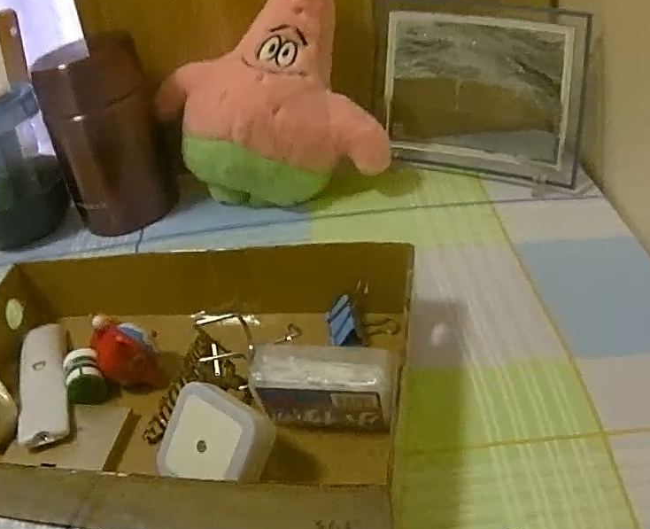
camera distance the spot at column 596, row 113 minus the spot at column 649, row 260: 96 millimetres
the spot at column 157, row 361 distance from viewpoint: 467 millimetres
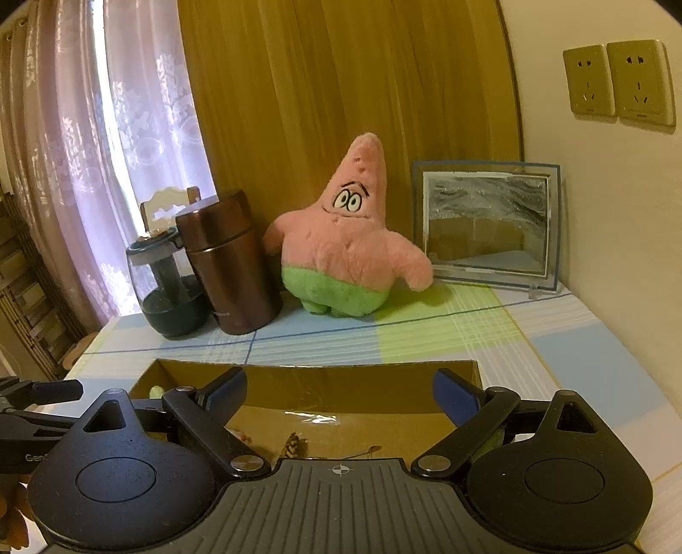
camera distance the spot at column 218, row 207 minus the spot at column 541, row 474: 336 millimetres
the spot at column 420, row 441 distance from viewpoint: 247 millimetres
